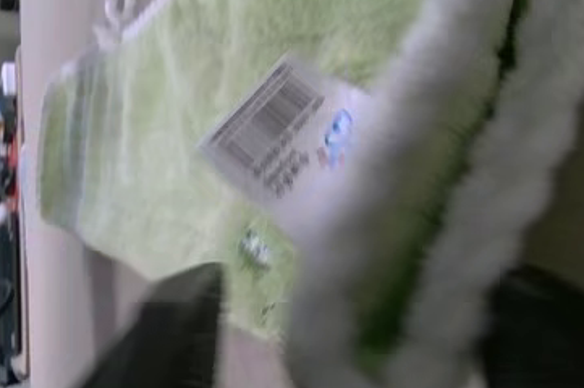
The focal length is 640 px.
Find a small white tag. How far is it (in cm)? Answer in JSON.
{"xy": [283, 144], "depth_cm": 13.6}
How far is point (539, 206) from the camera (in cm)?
8.5
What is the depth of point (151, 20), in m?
0.24
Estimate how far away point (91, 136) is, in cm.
31.9
